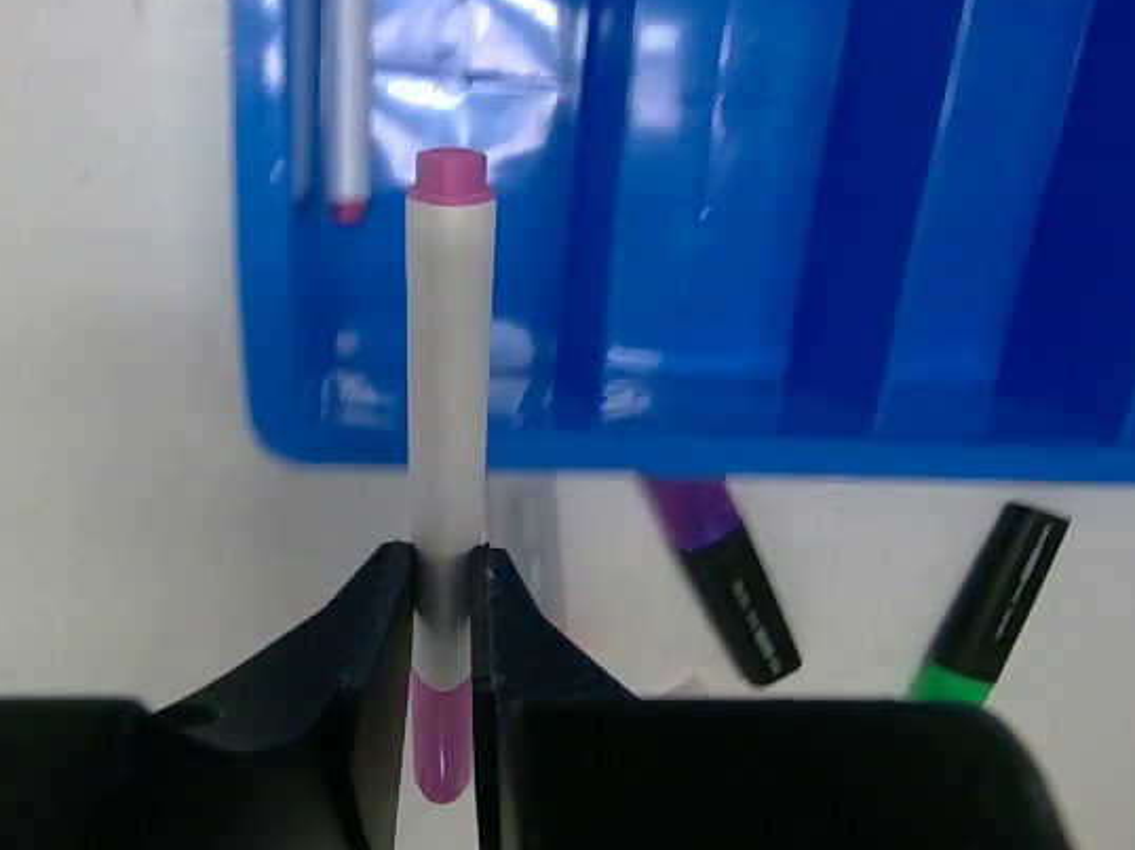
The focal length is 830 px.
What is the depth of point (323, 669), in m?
0.09
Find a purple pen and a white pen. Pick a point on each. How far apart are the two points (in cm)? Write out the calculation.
Purple pen: at (703, 526), depth ≈ 29.5 cm
White pen: at (450, 209), depth ≈ 12.1 cm
Difference in the image plane ≈ 10.3 cm
Depth difference = 29.5 − 12.1 = 17.4 cm
Total distance = √(difference in the image plane² + depth difference²) = √(10.3² + 17.4²) = 20.2 cm
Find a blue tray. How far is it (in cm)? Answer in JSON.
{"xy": [834, 205], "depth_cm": 26.2}
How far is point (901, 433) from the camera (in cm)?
22.8
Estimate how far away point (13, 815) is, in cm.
3.1
